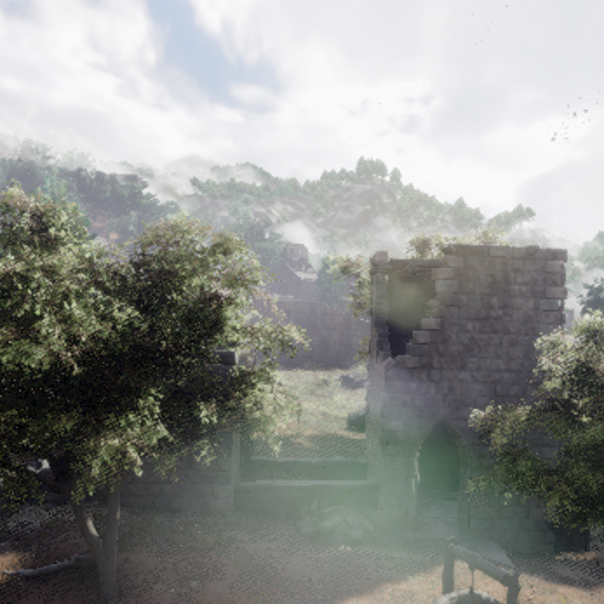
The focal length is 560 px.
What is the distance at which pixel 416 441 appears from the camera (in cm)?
1753

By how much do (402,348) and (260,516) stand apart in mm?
9013

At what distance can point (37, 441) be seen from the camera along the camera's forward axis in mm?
10580

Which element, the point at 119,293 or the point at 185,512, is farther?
the point at 185,512

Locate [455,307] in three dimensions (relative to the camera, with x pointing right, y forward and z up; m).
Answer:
(5.09, 17.70, -0.25)

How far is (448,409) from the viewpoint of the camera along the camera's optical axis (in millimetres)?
17577

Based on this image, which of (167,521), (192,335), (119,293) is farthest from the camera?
(167,521)

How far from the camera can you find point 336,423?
33751 mm

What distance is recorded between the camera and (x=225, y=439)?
1778cm

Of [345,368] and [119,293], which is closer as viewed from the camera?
[119,293]

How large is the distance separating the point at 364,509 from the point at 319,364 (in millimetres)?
32675

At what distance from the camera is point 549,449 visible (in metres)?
17.3

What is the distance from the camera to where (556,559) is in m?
16.6

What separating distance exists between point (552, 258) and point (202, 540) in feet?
45.1

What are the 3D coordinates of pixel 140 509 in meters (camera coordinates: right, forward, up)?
(-4.76, 17.58, -6.42)

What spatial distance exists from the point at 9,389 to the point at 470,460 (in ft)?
42.7

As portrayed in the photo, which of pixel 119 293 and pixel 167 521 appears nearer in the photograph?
pixel 119 293

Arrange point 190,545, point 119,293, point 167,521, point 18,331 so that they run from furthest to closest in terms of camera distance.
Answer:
point 167,521, point 190,545, point 119,293, point 18,331

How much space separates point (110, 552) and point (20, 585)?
2539 millimetres

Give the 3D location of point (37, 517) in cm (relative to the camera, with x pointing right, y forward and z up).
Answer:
(-723, 1671, -619)

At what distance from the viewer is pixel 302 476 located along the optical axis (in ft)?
71.3

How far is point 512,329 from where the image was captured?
17573 mm

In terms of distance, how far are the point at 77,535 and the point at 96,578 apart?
7.33 ft
